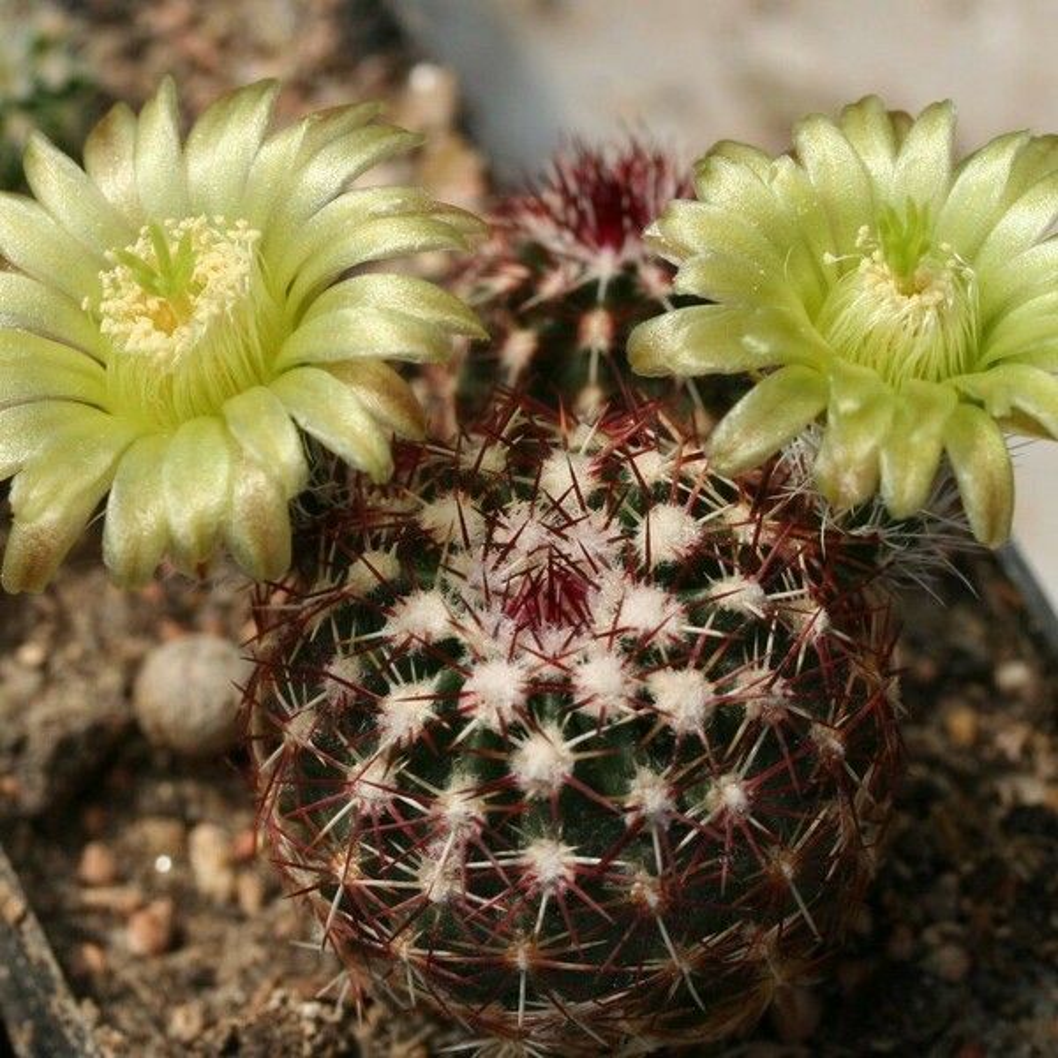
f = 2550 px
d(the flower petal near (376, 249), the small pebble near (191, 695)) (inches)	2.3
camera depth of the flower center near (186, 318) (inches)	5.8
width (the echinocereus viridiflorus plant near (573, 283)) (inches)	0.9
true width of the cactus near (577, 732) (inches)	1.5
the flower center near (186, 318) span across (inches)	0.4
